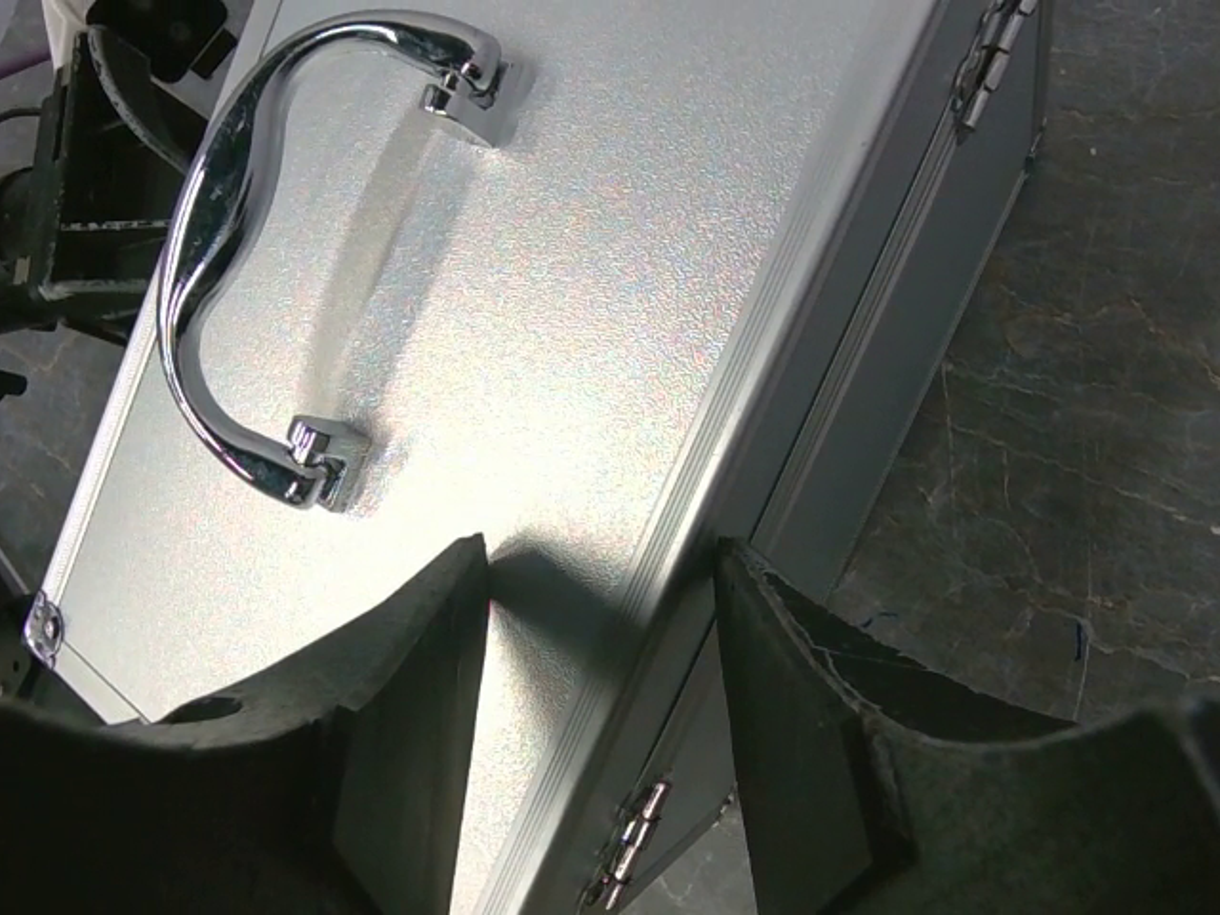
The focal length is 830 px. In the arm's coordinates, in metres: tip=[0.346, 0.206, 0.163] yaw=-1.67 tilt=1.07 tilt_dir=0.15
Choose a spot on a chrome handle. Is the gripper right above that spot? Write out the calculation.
Chrome handle: pixel (302, 471)
Where the gripper would land: (601, 552)
Gap right in the image ≈ -0.059 m
Gap up in the image ≈ 0.016 m
Image right, in the arm's axes = (cos(yaw), sin(yaw)) = (cos(-1.67), sin(-1.67)) = (-0.099, -0.995)
Image up, in the arm's axes = (-sin(yaw), cos(yaw)) = (0.995, -0.099)
Move = gap right × image right + gap up × image up = -0.059 × (-0.099, -0.995) + 0.016 × (0.995, -0.099) = (0.022, 0.057) m
Target = tip + move = (0.346, 0.206) + (0.022, 0.057) = (0.368, 0.263) m
Length of the move = √(0.022² + 0.057²) = 0.061 m
Lined up (within 0.02 m)? 0.061 ≥ 0.02, so no
